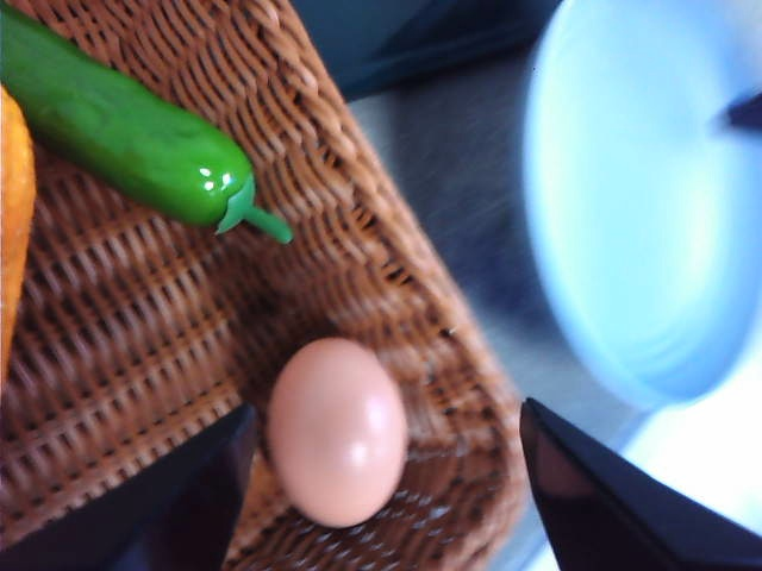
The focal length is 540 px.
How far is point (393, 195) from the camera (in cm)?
17.4
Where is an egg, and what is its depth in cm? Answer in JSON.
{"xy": [336, 431], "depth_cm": 16.1}
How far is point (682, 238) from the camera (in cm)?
32.3
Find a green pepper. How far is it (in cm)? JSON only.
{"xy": [120, 126], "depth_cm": 15.6}
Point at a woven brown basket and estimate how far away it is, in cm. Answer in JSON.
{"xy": [358, 226], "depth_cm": 17.6}
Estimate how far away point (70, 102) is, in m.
0.154
